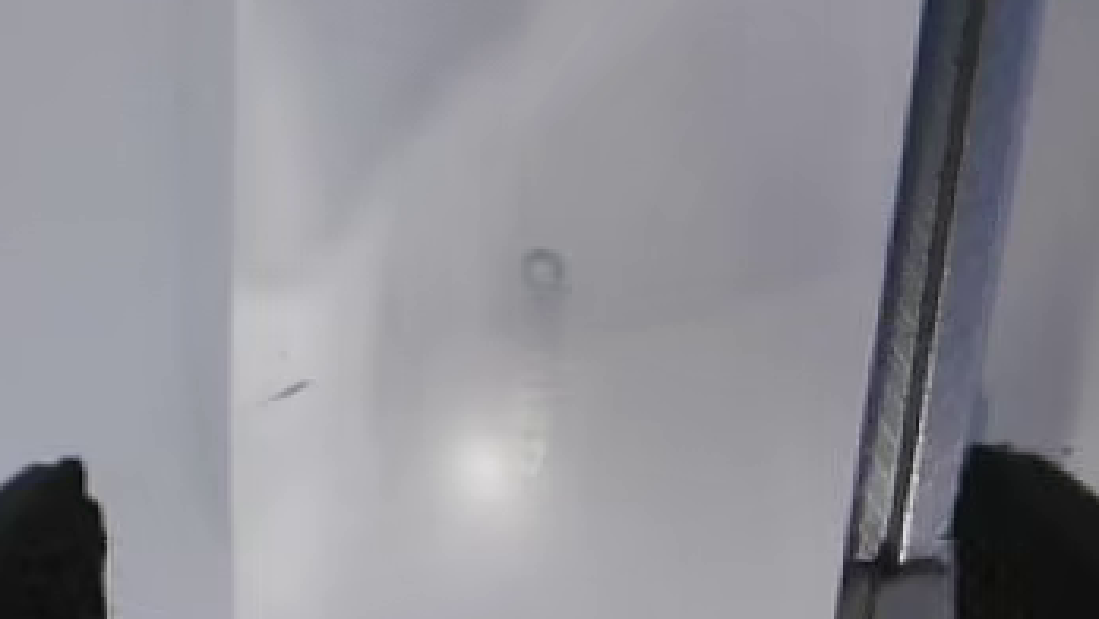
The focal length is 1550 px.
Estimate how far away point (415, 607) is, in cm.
15.6
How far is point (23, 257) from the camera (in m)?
0.189
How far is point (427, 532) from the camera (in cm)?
15.3
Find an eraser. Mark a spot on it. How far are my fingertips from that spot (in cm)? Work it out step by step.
Where the fingertips would meet: at (519, 554), depth ≈ 12.1 cm
Eraser: at (576, 225), depth ≈ 14.1 cm
Forward = object depth - fingertip depth = 14.1 - 12.1 = 2.0 cm
Right of the fingertips ≈ 0.5 cm
Down from the fingertips ≈ -2.6 cm
Distance = √(forward² + right² + down²) = √(2.0² + 0.5² + (-2.6)²) = 3.3 cm
